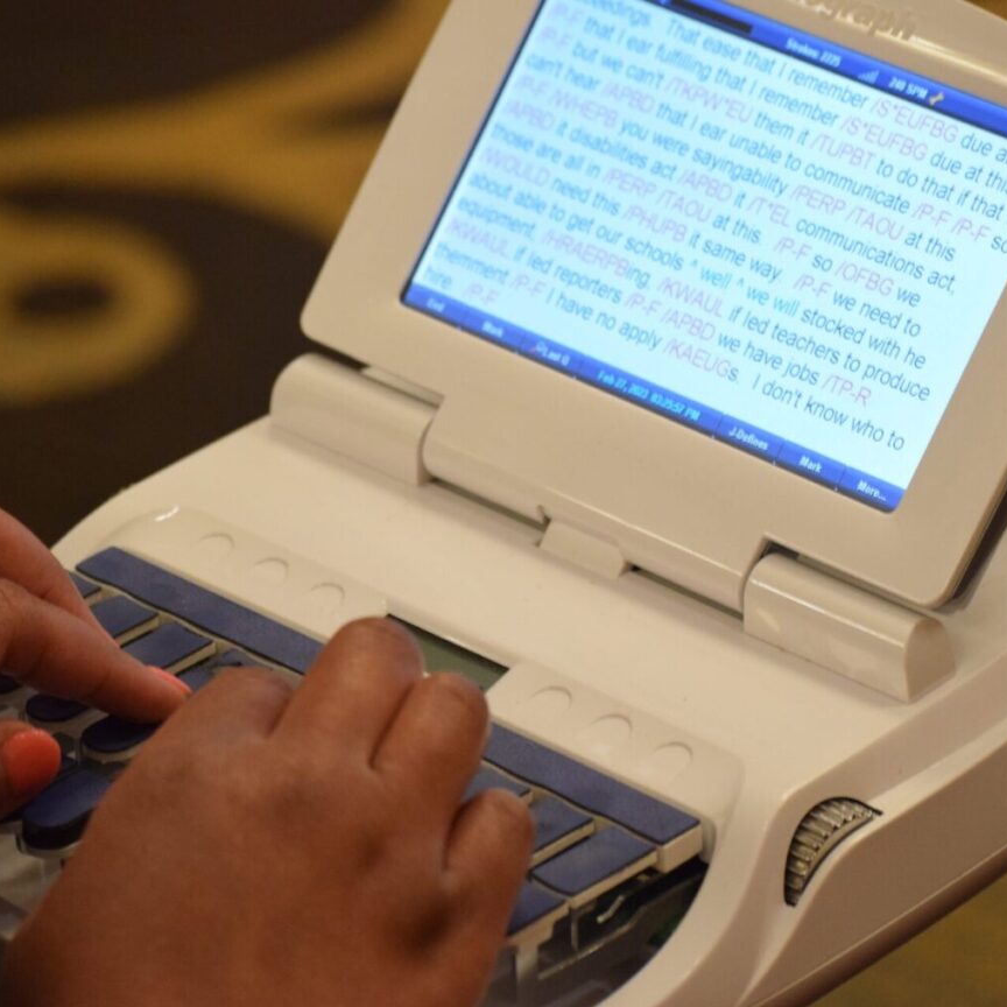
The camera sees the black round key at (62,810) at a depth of 79.0 cm.
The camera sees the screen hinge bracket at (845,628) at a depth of 85.5 cm.
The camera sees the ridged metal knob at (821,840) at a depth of 81.4 cm.
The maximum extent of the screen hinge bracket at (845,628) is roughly 6.2 cm.
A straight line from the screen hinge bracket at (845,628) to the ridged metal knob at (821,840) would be 7.0 cm long.
